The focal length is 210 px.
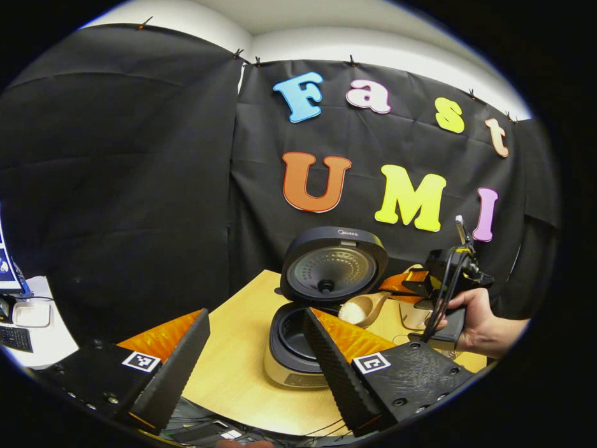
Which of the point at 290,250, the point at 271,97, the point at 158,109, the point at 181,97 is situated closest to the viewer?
the point at 290,250

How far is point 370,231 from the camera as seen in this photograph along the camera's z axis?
88.3 centimetres

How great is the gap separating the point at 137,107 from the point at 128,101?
1.91 inches

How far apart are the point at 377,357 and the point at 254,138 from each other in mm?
1025

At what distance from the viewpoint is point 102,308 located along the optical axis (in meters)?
0.431

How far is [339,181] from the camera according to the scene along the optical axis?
2.933 feet

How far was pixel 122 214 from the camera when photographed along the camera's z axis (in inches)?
19.80

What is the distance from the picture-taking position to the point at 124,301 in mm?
525

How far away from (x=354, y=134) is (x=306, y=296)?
2.626ft

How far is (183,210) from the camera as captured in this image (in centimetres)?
74.3

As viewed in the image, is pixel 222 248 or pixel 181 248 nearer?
pixel 181 248

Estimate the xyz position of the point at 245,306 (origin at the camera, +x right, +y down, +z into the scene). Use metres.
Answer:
(-0.165, 0.310, 0.600)

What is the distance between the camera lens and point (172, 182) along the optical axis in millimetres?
667

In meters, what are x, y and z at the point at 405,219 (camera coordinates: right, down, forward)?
(0.491, -0.023, 0.837)

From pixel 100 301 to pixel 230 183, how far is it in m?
0.875

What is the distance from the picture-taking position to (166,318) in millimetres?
715

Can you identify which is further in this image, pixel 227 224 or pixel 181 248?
pixel 227 224
